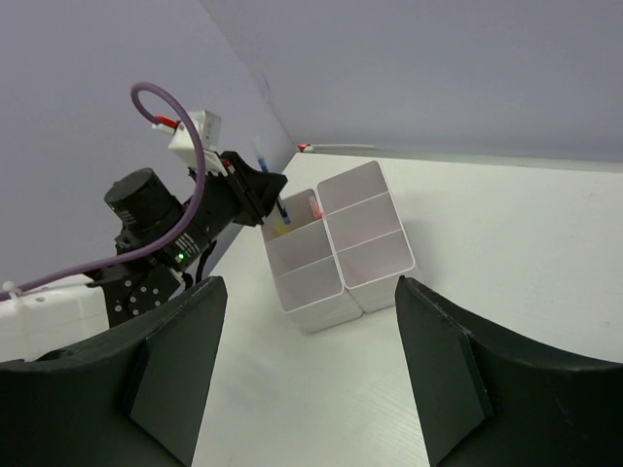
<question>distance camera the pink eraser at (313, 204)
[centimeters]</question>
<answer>About 52.0 cm.</answer>
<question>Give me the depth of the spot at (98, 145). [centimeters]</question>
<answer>About 60.0 cm.</answer>
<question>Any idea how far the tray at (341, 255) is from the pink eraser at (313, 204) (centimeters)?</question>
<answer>About 7.7 cm.</answer>
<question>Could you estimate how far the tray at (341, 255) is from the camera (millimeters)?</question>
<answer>About 513 mm.</answer>
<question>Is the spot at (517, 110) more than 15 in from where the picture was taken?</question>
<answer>Yes.</answer>
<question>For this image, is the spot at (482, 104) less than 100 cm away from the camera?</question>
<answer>Yes.</answer>
